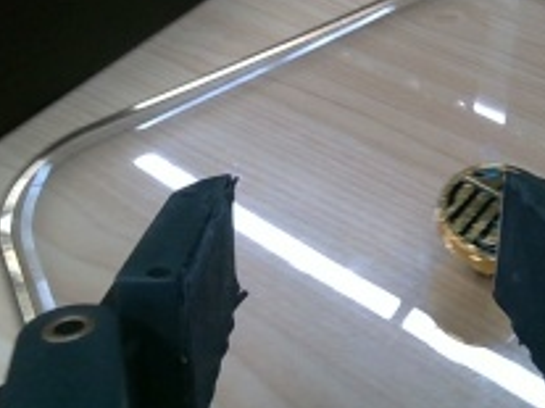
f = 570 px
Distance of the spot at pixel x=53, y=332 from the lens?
~2.6 inches
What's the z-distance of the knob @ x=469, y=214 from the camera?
~5.8 inches
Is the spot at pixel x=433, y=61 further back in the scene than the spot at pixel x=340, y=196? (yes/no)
yes
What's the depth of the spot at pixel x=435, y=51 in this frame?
~9.2 inches
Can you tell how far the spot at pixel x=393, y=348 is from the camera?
~6.3 inches
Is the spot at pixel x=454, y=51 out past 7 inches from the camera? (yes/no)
yes
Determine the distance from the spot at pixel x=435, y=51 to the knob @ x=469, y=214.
~4.4 inches
